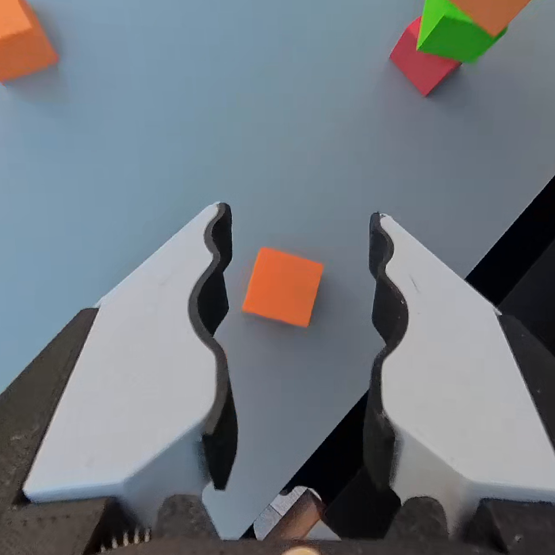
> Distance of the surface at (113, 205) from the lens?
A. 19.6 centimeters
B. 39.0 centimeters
A
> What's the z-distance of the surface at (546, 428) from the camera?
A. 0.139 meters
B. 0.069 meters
B
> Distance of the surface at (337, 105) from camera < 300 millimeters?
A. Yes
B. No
A
